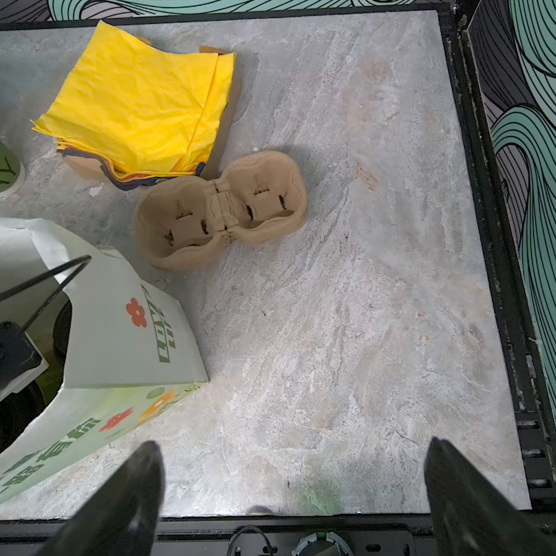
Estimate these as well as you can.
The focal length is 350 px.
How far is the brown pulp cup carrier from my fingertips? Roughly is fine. The Euclidean distance from the gripper fingertips to the brown pulp cup carrier is 421 mm.
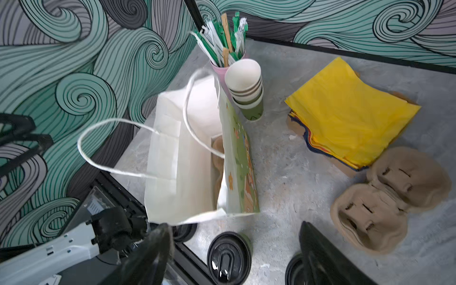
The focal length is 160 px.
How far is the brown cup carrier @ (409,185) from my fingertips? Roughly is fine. The Euclidean distance from the gripper fingertips to the brown cup carrier @ (409,185) is 435 mm.
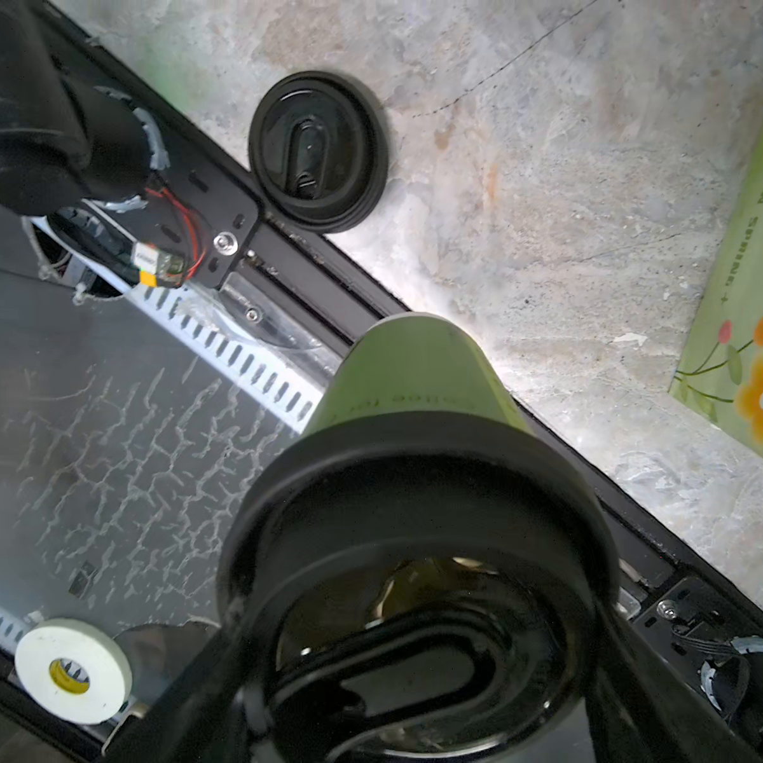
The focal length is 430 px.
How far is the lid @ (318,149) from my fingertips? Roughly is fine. The Euclidean distance from the gripper fingertips to the lid @ (318,149) is 258 mm.
